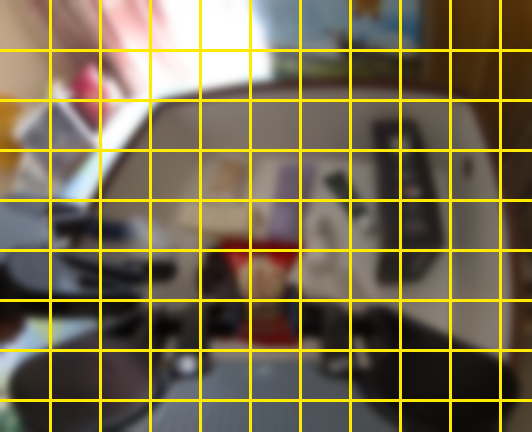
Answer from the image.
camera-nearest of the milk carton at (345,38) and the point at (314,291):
the point at (314,291)
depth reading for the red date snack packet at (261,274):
0.134 metres
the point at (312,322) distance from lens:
0.093 metres
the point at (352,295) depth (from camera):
0.206 metres
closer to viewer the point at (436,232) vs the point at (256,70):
the point at (436,232)
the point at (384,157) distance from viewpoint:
0.195 metres
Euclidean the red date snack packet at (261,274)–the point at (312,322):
0.047 metres
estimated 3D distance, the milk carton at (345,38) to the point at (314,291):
0.339 metres
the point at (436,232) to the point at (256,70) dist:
0.503 metres
